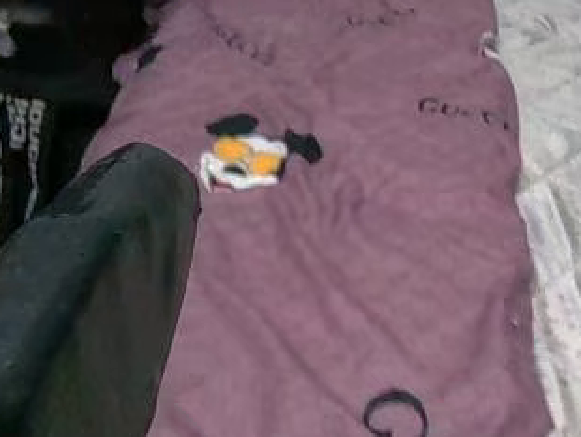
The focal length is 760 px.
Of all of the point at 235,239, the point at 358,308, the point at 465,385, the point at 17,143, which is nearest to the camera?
the point at 465,385

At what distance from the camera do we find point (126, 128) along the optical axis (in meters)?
0.843

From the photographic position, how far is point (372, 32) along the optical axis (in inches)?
36.95

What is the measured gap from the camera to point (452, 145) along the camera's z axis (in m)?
0.733

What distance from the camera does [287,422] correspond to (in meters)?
0.508

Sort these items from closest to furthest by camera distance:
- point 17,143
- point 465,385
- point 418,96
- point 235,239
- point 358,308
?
point 465,385, point 358,308, point 235,239, point 418,96, point 17,143

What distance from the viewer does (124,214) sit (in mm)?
79

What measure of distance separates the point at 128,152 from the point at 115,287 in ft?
0.090

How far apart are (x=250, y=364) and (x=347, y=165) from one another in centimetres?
24.9

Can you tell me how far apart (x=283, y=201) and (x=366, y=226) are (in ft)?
0.292

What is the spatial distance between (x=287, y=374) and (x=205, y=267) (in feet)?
0.463

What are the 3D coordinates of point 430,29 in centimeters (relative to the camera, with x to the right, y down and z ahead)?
(17.4, -23.6, 92.5)

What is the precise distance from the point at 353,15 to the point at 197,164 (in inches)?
13.47

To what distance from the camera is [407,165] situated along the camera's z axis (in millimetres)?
715

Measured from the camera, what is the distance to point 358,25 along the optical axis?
3.158 feet

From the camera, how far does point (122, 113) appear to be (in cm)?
87.3

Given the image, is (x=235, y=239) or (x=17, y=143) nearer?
(x=235, y=239)

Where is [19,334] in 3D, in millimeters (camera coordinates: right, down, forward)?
(-21, 9, 63)

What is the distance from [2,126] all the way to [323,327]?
73.2 centimetres

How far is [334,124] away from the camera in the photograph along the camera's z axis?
789mm

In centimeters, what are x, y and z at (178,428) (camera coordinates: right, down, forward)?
(-7.0, 13.5, 51.9)

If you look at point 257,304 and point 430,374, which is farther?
point 257,304

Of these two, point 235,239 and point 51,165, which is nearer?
point 235,239
